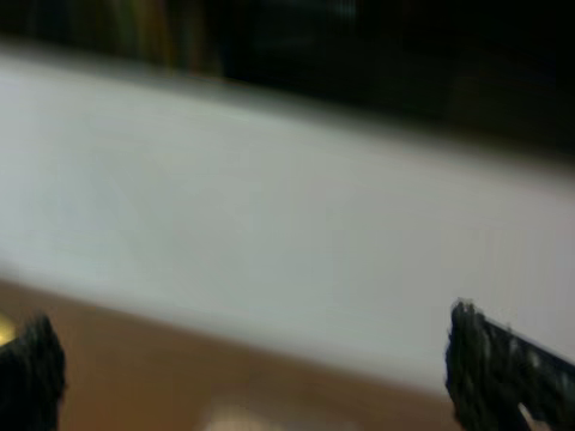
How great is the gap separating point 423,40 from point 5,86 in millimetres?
683

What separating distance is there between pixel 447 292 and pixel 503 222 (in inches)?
4.95

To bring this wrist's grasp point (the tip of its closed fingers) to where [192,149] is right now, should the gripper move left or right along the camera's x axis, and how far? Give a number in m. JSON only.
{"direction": "left", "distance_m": 0.128}

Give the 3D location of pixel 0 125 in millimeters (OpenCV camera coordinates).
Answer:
(-432, -137, 538)

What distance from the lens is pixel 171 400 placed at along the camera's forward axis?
49.6cm

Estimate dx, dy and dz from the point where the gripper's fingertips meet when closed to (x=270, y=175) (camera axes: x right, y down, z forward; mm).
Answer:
(-16, -92, 468)

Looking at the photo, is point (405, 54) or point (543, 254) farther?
point (405, 54)

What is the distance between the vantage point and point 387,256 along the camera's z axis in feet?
1.92

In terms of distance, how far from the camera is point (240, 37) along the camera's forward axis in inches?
27.56

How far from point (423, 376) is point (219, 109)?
1.667 ft

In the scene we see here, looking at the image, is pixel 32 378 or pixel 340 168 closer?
pixel 32 378

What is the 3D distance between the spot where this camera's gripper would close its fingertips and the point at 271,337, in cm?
54.0

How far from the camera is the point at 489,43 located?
703mm

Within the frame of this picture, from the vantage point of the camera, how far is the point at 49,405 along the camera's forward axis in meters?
0.09

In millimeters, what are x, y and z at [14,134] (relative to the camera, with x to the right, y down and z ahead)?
(-410, -122, 541)

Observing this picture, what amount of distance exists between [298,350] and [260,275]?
0.14 m

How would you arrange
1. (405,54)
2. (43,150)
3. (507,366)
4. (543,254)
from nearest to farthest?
(507,366) → (43,150) → (543,254) → (405,54)

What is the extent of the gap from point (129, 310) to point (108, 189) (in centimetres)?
19.7

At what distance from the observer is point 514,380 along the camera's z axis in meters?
0.07

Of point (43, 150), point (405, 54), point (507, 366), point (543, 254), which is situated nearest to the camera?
point (507, 366)

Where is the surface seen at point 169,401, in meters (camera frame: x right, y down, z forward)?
(-0.154, 0.243, 0.492)

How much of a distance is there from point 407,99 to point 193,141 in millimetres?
400

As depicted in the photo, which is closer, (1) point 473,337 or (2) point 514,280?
(1) point 473,337

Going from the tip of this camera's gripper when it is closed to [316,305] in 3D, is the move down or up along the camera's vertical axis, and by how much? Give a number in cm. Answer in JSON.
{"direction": "down", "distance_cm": 10.3}

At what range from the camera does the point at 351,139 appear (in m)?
0.55

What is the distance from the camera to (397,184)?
0.56m

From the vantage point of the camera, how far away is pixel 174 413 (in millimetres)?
473
